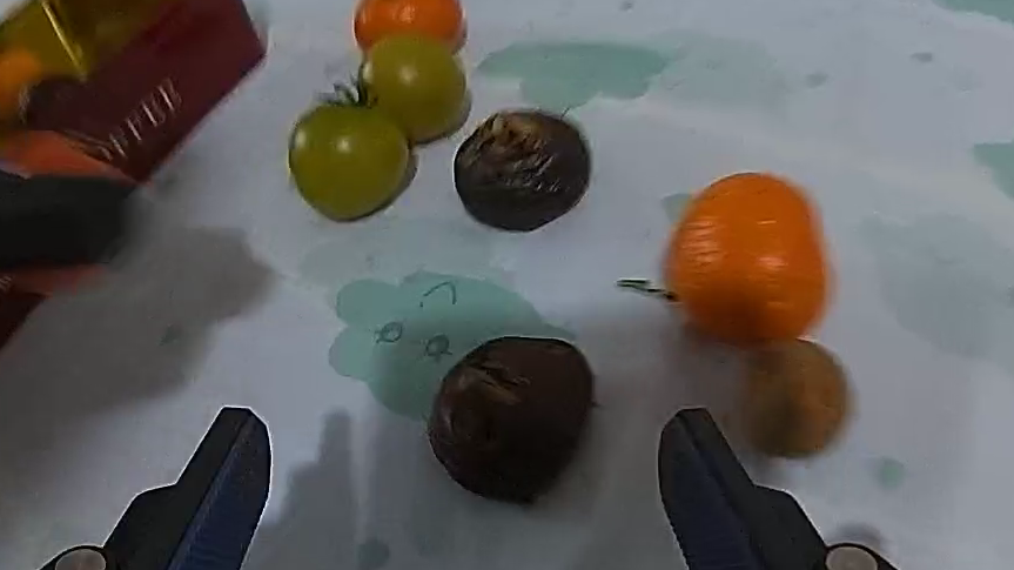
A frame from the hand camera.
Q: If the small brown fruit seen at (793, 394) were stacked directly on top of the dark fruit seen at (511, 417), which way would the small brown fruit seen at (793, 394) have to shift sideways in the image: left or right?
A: left
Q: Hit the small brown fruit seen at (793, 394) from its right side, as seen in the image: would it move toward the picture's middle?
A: yes
